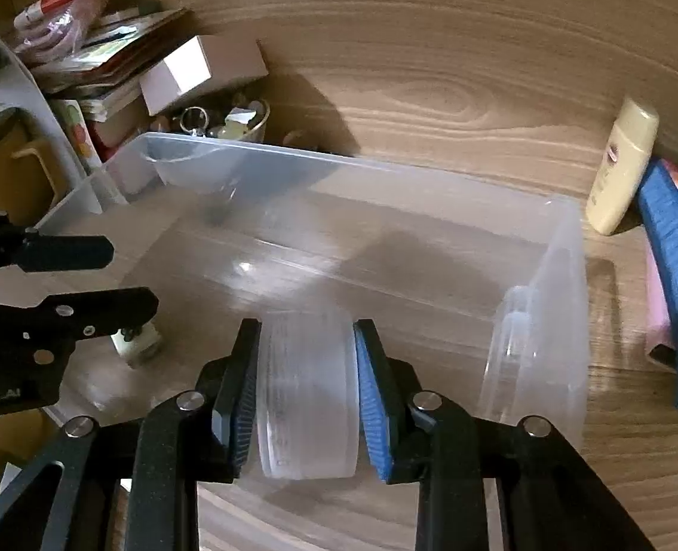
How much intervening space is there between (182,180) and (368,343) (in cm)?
19.3

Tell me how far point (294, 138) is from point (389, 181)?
122mm

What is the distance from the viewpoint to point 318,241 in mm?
223

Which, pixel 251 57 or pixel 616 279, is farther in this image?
pixel 251 57

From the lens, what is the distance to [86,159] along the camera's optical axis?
0.234 metres

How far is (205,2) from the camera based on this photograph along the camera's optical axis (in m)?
0.222

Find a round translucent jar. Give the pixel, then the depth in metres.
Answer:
(309, 399), 0.095 metres

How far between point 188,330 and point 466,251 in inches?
6.17

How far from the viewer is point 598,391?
15.8 centimetres

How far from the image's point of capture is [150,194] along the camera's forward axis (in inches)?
9.19

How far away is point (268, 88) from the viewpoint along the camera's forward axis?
0.273 metres

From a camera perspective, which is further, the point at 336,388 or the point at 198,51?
the point at 198,51

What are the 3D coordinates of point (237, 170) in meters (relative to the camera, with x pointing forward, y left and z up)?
(0.199, 0.058, 0.060)

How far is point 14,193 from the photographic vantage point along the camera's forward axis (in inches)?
8.05

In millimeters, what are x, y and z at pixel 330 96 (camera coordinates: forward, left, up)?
(267, 5, 140)

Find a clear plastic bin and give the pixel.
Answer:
(369, 169)

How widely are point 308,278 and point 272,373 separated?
0.125 meters

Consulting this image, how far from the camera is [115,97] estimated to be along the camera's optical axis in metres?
0.210

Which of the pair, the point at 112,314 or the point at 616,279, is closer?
the point at 112,314
